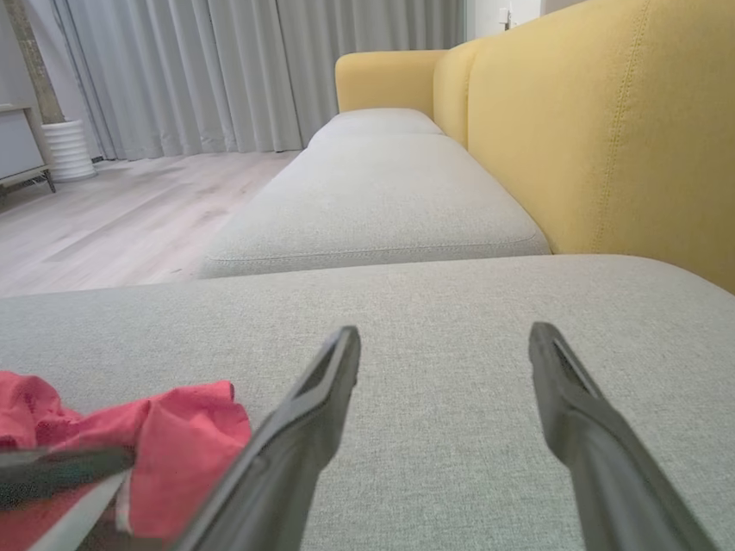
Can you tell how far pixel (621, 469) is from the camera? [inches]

2 in

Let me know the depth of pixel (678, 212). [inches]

21 in

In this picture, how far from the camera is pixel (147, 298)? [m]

0.44 m

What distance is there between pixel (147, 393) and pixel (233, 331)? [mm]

78 mm

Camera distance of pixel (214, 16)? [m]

3.42 m

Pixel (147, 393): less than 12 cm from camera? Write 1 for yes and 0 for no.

0

